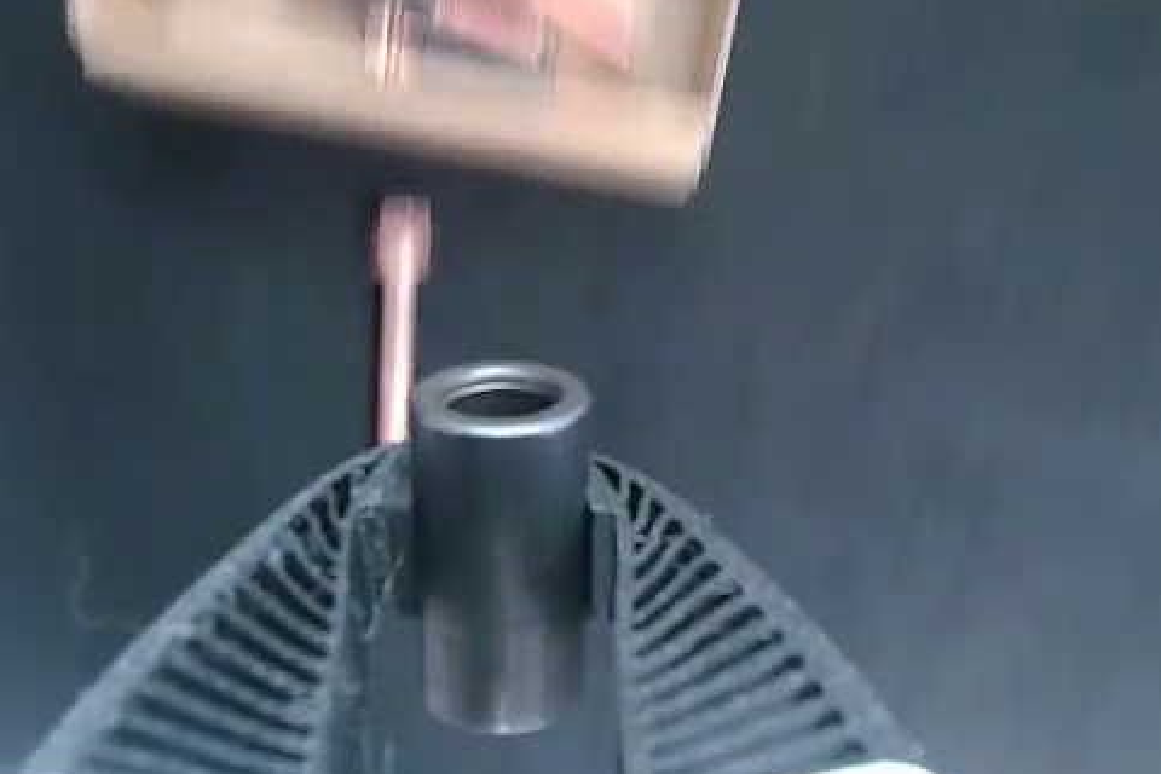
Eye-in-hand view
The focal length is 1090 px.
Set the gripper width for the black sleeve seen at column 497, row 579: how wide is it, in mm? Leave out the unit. 20
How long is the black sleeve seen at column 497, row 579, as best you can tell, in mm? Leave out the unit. 42
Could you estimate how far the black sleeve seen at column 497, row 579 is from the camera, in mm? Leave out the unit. 119
